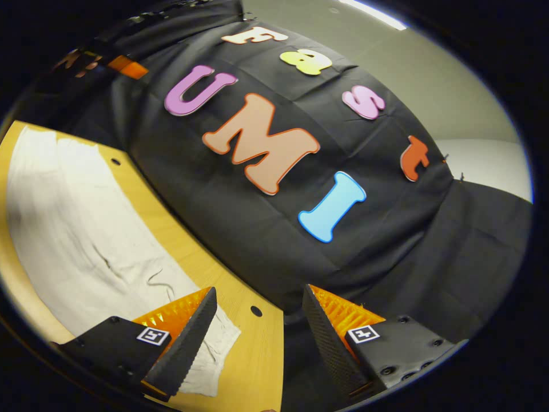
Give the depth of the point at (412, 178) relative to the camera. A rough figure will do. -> 0.72 metres.
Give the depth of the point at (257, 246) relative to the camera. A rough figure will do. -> 0.66 metres.
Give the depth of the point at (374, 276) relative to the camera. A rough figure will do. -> 0.75 metres.
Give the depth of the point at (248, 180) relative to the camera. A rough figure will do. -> 0.66 metres.
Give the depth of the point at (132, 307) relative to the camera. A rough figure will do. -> 0.19 metres.
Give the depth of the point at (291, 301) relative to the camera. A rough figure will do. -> 0.69 metres.
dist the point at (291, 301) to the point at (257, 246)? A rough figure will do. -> 0.33 metres.
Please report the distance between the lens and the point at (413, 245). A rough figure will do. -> 0.77 metres.
